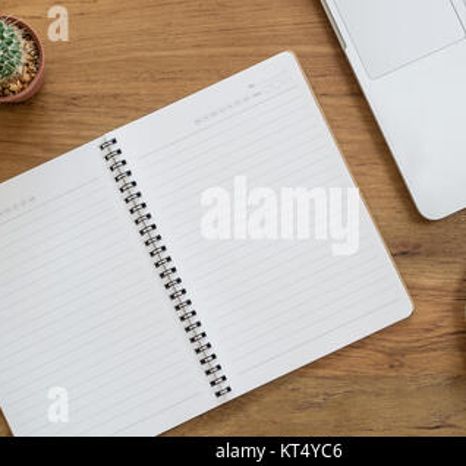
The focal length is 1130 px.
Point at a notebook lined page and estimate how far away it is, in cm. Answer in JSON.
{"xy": [261, 273], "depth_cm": 82.1}
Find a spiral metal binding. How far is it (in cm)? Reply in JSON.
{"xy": [164, 267], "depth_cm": 81.7}
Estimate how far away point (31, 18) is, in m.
0.821
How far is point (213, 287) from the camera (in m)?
0.820
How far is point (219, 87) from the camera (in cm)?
82.1
